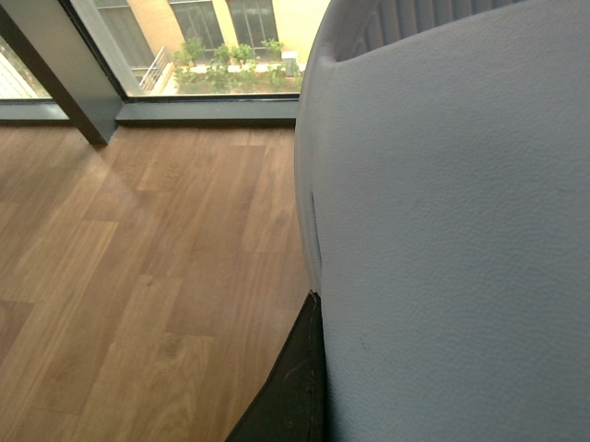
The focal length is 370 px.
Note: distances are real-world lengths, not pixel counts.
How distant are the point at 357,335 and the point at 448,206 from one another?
0.102 feet

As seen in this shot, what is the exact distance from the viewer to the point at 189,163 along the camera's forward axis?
0.971 m

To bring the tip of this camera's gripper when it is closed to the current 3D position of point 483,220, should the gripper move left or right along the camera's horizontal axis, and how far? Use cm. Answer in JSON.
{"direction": "right", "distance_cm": 2.3}

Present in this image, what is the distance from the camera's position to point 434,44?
0.222ft

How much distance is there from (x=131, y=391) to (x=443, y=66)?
0.745 meters

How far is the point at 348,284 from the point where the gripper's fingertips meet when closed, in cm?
3.0

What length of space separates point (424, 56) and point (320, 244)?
4.3 centimetres

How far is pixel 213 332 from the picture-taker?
2.276ft

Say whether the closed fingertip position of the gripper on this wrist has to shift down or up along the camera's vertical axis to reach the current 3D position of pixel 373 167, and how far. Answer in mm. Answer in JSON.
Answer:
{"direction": "up", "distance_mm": 32}

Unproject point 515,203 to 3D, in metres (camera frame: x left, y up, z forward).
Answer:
(-0.037, 0.004, 0.061)

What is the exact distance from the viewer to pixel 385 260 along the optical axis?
0.224ft

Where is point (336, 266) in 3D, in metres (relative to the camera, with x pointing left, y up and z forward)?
(-0.009, -0.009, 0.076)

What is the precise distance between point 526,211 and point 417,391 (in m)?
0.035

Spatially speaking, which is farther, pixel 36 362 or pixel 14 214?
pixel 14 214

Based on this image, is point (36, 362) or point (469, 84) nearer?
point (469, 84)

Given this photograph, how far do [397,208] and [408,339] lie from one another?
23mm

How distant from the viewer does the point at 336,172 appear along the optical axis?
76 millimetres

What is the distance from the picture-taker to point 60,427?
2.105 ft

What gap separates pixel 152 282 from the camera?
78.2cm

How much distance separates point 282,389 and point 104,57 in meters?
1.165

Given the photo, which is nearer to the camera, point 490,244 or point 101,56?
point 490,244

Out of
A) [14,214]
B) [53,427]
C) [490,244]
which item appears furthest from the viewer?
[14,214]

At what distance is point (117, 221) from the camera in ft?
2.943

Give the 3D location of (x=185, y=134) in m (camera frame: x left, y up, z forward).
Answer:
(0.306, 0.255, 1.039)

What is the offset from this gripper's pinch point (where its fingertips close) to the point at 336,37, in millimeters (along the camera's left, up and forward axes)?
(-3, 75, 2)

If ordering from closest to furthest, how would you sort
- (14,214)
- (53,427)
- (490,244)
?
(490,244), (53,427), (14,214)

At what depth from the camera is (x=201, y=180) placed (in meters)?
0.930
